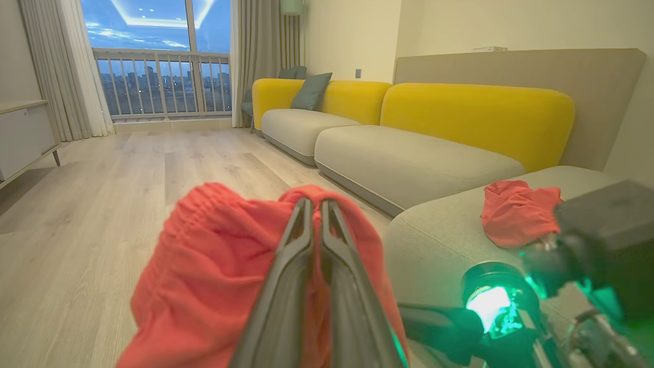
which is nearer, pixel x=98, y=77 or the yellow-backed sofa near x=478, y=117
Use a full sentence.
=> Out of pixel x=98, y=77 and the yellow-backed sofa near x=478, y=117, closest to the camera is the yellow-backed sofa near x=478, y=117.
What's the range from the camera to the grey seat near x=441, y=235? Tell me briefly.
=> The grey seat near x=441, y=235 sits 0.61 metres from the camera.
What's the distance from my viewpoint to pixel x=74, y=147? Use a full sentence.
=> The distance from the camera to pixel x=74, y=147 comes out to 2.42 metres.
Give me the range from the camera to pixel x=175, y=133. Tell me briefly.
=> The range from the camera to pixel x=175, y=133 is 3.17 metres.
Q: distance between the yellow-backed sofa near x=478, y=117 and the grey seat near x=441, y=235? Use a full sentence.
=> The distance of the yellow-backed sofa near x=478, y=117 from the grey seat near x=441, y=235 is about 1.16 metres.
Depth reading at pixel x=264, y=22? Tell me briefly.
=> The range from the camera to pixel x=264, y=22 is 3.41 metres.
